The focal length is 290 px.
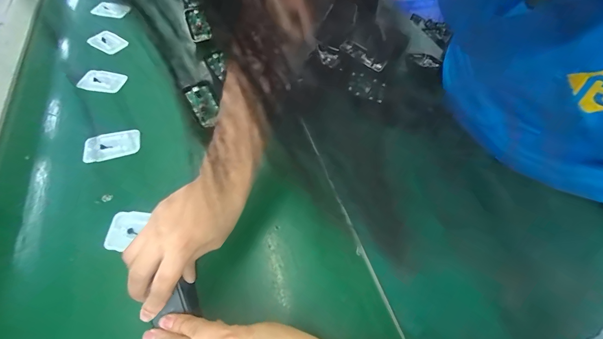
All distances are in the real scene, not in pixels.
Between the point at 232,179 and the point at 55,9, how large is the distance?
2.041ft

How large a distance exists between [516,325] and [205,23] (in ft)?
1.937

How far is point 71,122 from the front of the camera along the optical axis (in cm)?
38.5

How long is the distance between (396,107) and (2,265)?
543 mm

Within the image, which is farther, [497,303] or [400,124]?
[400,124]

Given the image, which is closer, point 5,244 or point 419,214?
point 5,244

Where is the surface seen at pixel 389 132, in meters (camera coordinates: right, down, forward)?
(0.144, -0.060, 0.477)

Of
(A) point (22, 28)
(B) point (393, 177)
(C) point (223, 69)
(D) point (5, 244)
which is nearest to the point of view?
(D) point (5, 244)

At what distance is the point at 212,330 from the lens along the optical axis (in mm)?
221

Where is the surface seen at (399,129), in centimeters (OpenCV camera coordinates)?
(15.9, -6.5, 47.6)

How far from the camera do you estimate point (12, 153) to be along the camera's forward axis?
1.163 feet

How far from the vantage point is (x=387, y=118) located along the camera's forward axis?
47.9cm

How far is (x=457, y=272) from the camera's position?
36.9 centimetres

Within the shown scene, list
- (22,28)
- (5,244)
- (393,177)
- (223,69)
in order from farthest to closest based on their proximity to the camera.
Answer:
1. (22,28)
2. (393,177)
3. (223,69)
4. (5,244)

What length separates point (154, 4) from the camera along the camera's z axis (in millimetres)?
666

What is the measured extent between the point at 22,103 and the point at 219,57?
29.9 cm

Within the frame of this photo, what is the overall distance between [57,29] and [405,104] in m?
0.662

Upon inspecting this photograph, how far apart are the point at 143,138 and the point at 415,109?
1.342ft

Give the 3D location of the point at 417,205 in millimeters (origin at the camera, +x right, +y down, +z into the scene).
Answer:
(174, 55, 440)

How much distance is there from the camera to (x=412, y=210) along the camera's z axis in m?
0.439

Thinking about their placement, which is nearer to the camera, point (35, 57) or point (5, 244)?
point (5, 244)

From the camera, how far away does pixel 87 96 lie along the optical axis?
1.360ft

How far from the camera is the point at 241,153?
0.898ft
